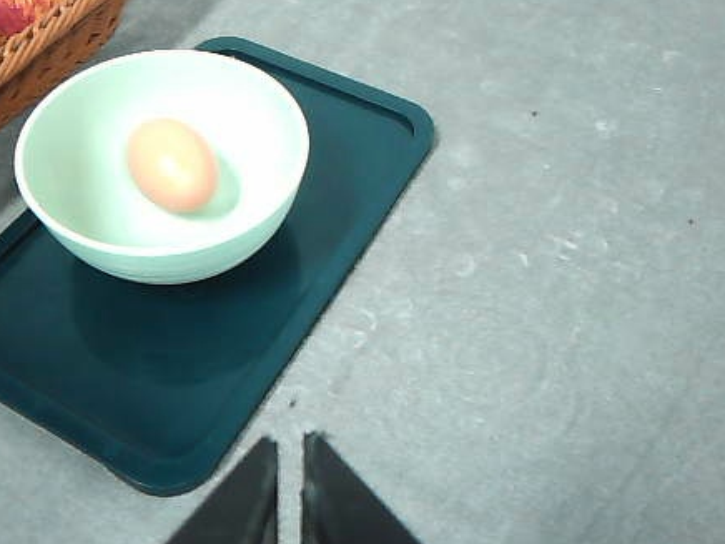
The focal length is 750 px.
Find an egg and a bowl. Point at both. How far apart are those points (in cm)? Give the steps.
Egg: at (172, 165), depth ≈ 38.5 cm
Bowl: at (72, 175), depth ≈ 36.7 cm
Difference in the image plane ≈ 4.6 cm
Depth difference = 38.5 - 36.7 = 1.8 cm
Distance = √(difference in the image plane² + depth difference²) = √(4.6² + 1.8²) = 4.9 cm
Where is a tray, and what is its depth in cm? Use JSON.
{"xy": [147, 375], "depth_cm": 34.5}
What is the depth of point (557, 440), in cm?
33.2
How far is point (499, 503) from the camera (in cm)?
31.5
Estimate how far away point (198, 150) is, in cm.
38.9
